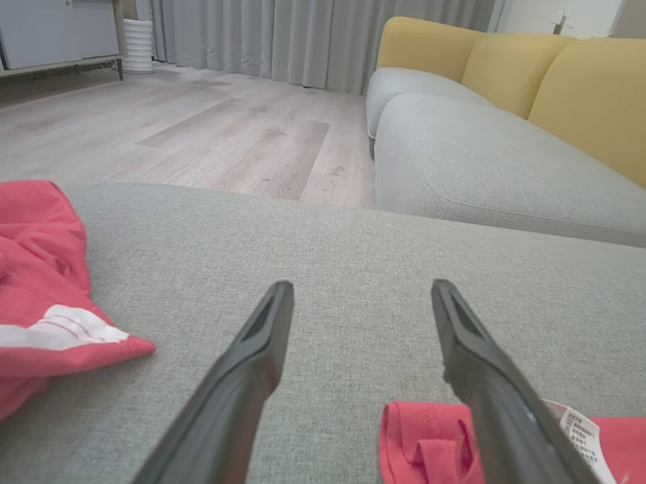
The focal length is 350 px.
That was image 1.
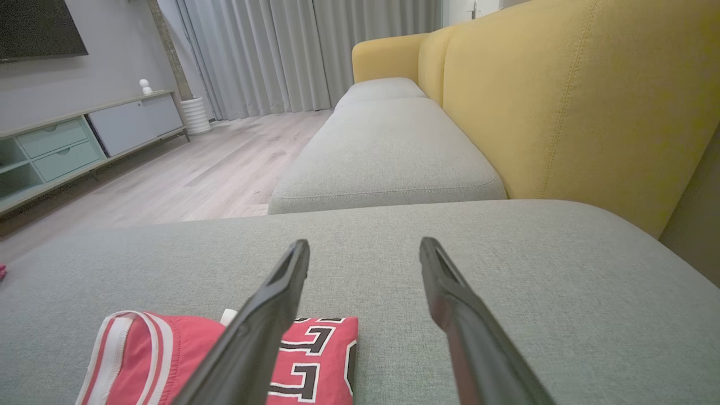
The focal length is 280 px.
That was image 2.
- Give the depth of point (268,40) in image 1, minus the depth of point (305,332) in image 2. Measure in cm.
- 314 cm
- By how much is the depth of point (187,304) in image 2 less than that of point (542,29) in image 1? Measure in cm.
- 175 cm
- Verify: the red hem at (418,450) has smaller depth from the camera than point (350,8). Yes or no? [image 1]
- yes
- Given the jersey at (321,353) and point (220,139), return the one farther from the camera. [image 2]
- point (220,139)
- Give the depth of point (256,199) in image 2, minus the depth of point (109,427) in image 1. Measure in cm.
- 129 cm
